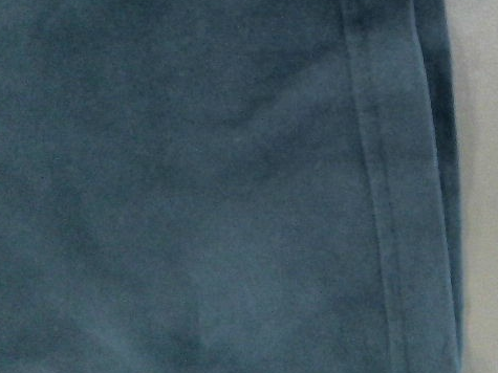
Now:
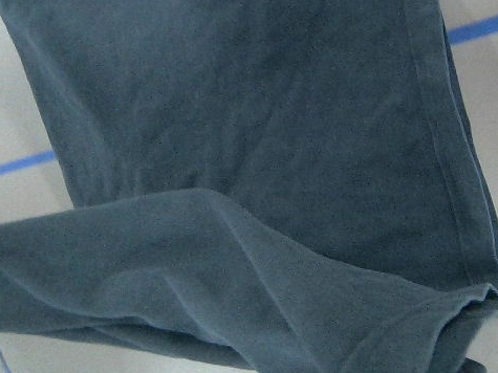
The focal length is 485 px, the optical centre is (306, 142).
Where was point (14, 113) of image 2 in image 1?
out of view
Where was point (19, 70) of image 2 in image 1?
out of view
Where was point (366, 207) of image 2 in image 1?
out of view
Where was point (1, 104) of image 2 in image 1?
out of view
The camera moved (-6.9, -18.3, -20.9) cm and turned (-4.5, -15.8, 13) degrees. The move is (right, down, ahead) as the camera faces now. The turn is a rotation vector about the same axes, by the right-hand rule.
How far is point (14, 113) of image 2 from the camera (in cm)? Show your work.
Match in image 1: out of view, so can't triangulate
Estimated depth ≈ 45.0 cm
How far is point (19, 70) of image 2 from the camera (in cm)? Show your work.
Match in image 1: out of view, so can't triangulate
Estimated depth ≈ 43.5 cm
